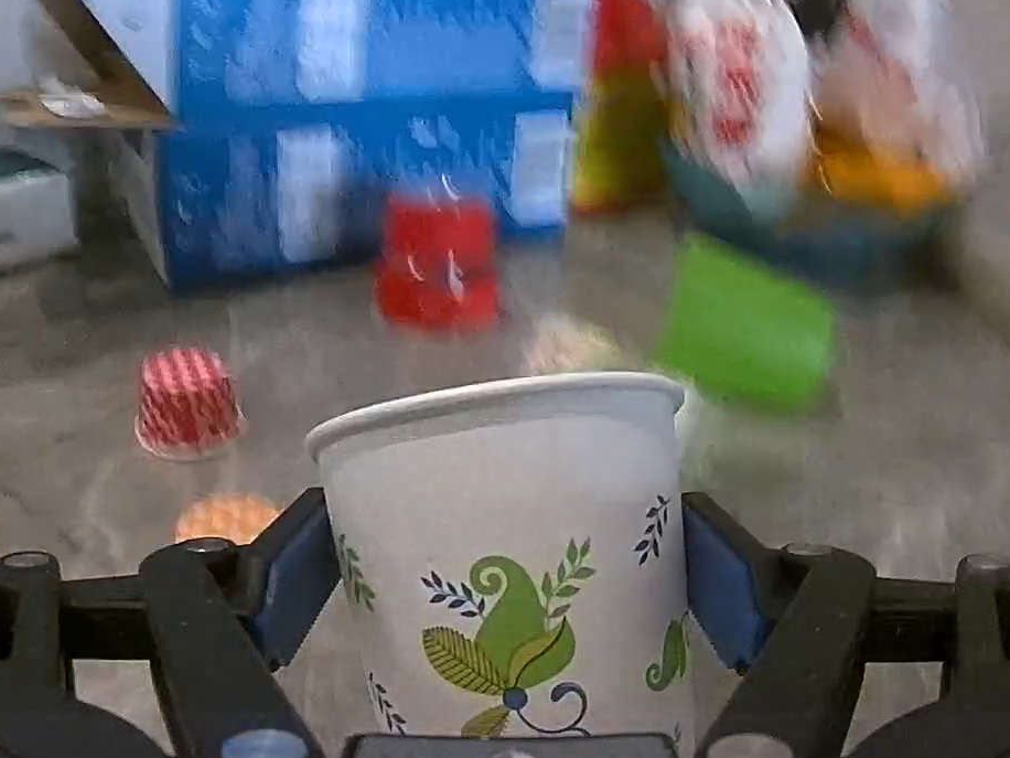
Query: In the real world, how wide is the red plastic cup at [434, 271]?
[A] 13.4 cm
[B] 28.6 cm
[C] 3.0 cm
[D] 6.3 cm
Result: [D] 6.3 cm
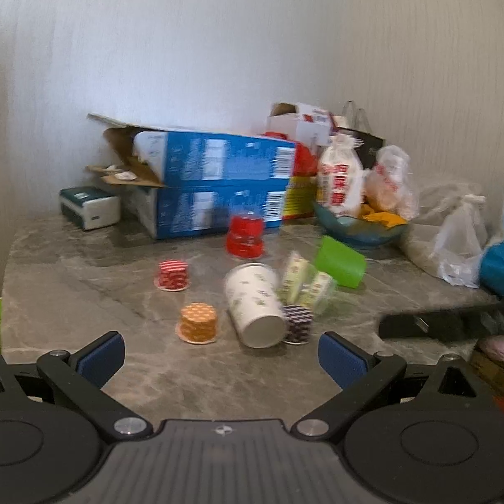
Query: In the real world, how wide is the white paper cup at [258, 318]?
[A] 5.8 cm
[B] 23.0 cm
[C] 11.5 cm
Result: [A] 5.8 cm
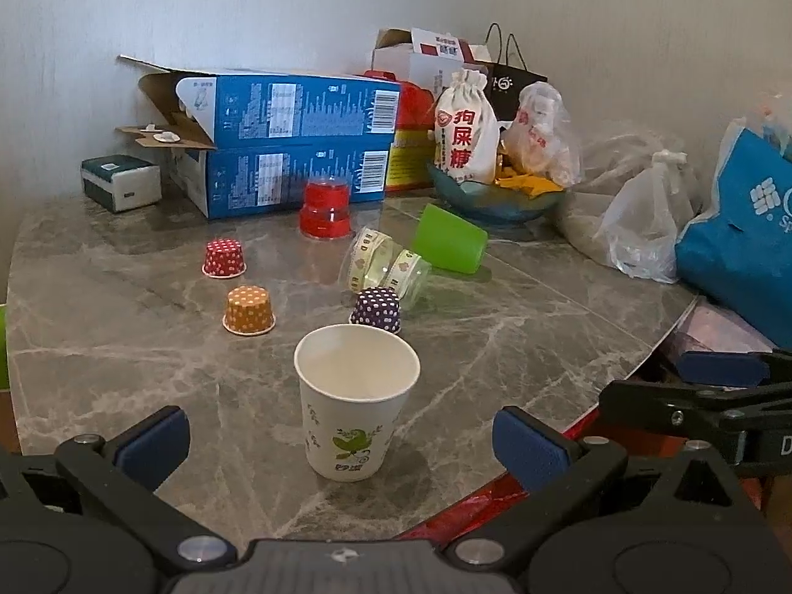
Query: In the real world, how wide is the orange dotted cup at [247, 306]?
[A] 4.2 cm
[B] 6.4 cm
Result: [A] 4.2 cm
